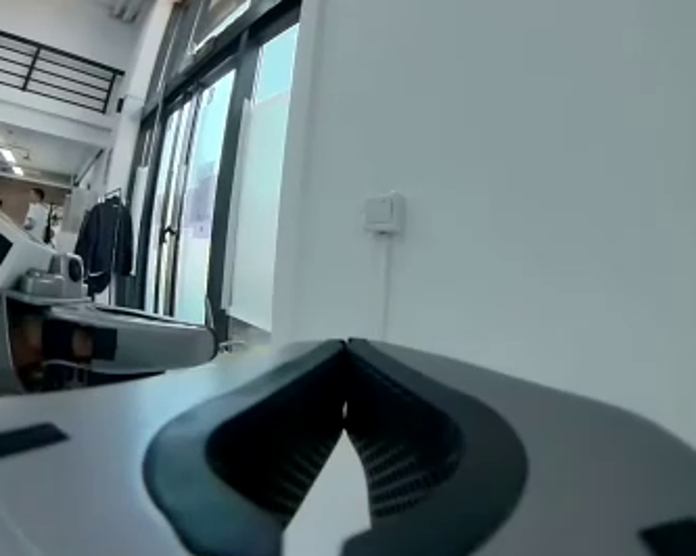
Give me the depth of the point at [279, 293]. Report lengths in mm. 906
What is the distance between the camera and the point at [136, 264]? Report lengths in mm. 2809
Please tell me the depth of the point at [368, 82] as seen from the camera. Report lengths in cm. 69.7
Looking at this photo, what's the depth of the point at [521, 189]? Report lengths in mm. 501
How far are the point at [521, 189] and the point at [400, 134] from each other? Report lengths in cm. 30.1
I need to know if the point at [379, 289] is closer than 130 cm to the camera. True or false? True.
